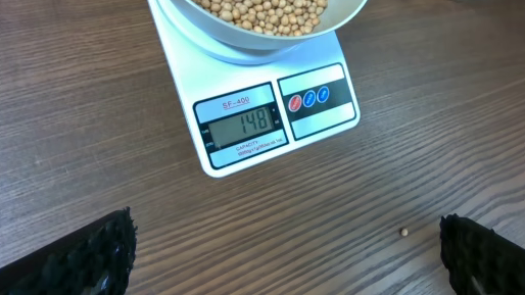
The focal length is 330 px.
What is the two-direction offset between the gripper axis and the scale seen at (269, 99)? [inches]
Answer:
0.9 inches left / 1.6 inches down
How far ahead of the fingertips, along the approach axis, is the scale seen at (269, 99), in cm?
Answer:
~18.5 centimetres
